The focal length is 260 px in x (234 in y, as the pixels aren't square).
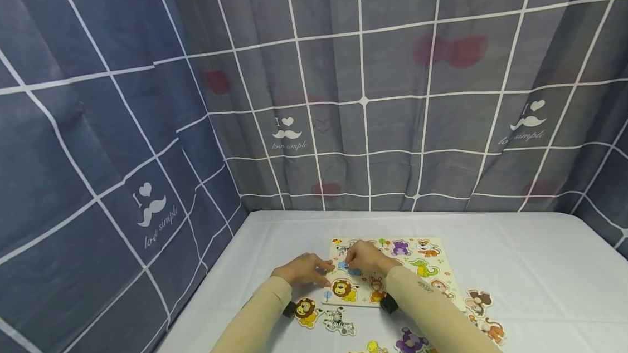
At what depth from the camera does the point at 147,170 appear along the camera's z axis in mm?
478

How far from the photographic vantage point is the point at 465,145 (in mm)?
662

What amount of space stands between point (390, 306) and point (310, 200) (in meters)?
0.458

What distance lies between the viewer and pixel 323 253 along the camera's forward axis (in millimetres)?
709

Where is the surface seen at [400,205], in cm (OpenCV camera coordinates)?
(28.3, 10.6, 83.4)

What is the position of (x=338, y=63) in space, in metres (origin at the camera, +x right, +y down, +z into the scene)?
(0.058, -0.296, 0.611)

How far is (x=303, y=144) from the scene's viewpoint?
75.8 cm

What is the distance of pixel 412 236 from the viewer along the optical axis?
2.368ft

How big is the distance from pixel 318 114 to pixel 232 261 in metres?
0.519

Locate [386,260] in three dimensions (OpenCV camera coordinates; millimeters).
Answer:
(152, 196, 534)

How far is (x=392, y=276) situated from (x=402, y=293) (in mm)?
41

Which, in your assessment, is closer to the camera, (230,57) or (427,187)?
(230,57)

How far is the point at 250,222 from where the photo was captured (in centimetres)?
89.4

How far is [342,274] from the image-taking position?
2.079ft

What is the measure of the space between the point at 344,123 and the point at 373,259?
391 millimetres

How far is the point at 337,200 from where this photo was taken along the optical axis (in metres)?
0.863

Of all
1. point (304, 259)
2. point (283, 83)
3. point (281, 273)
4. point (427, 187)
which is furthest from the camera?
point (427, 187)

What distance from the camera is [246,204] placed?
0.944 meters

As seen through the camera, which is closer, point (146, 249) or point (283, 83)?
point (146, 249)

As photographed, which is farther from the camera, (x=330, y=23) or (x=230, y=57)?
(x=230, y=57)

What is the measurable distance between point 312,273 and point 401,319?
205 mm

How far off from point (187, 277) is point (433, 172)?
703mm

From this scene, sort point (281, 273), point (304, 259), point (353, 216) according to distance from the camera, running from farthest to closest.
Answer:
point (353, 216)
point (304, 259)
point (281, 273)
